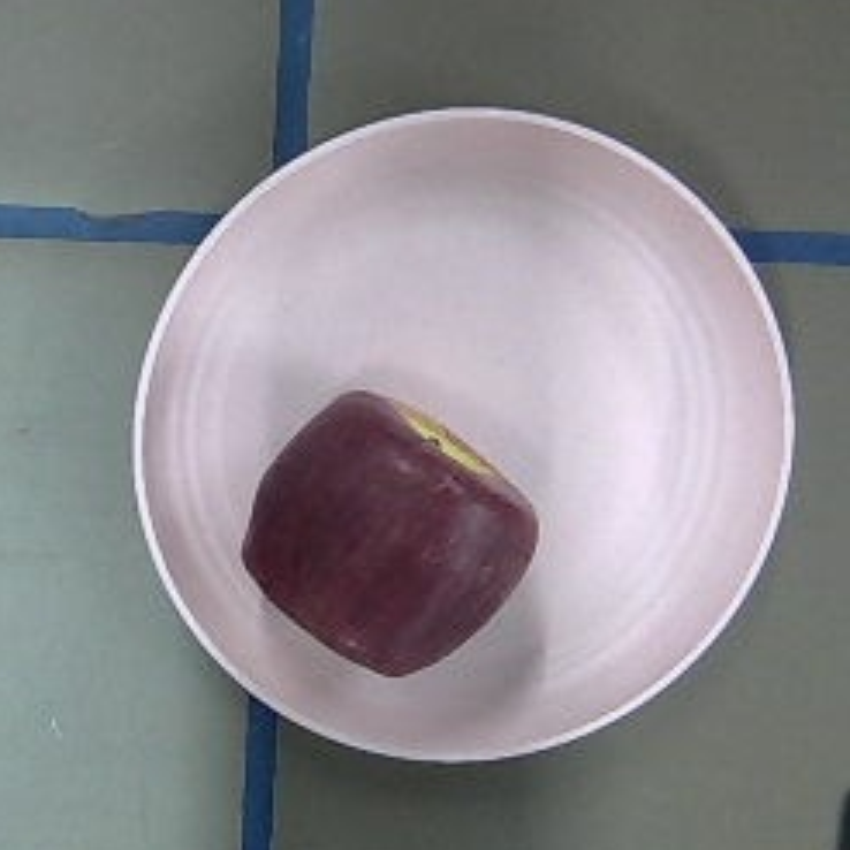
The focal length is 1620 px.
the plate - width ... 19.7 cm
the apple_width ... 7.5 cm
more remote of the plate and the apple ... the plate
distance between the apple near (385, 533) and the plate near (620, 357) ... 11.7 cm
